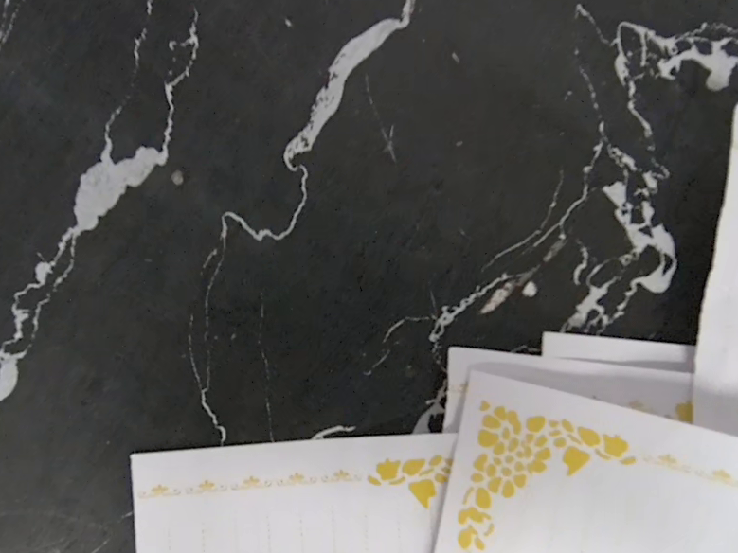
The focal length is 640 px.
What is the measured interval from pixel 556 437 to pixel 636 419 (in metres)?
0.02

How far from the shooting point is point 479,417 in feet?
0.53

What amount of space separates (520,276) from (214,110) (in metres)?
0.09

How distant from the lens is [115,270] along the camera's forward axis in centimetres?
15.8

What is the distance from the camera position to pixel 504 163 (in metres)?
0.18

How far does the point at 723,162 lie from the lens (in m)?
0.19

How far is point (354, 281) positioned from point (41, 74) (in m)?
0.09

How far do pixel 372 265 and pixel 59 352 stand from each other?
0.273 feet

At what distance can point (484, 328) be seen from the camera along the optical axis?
0.17m

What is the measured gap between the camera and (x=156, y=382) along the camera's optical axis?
156 millimetres

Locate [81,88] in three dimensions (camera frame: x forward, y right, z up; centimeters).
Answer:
(16.3, -7.4, 4.4)

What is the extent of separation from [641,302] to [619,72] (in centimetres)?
6.0

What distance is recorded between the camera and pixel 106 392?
6.02 inches

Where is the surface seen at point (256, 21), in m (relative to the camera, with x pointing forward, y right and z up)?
(0.174, -0.031, 0.062)

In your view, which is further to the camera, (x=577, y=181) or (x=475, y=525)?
(x=577, y=181)

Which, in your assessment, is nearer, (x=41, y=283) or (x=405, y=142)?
(x=41, y=283)

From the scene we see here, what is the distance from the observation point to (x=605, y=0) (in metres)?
0.19

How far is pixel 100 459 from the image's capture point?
150 millimetres

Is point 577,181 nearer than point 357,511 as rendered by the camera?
No

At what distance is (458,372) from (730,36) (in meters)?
0.12

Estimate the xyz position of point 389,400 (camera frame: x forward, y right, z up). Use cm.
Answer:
(16.6, 0.5, -3.1)
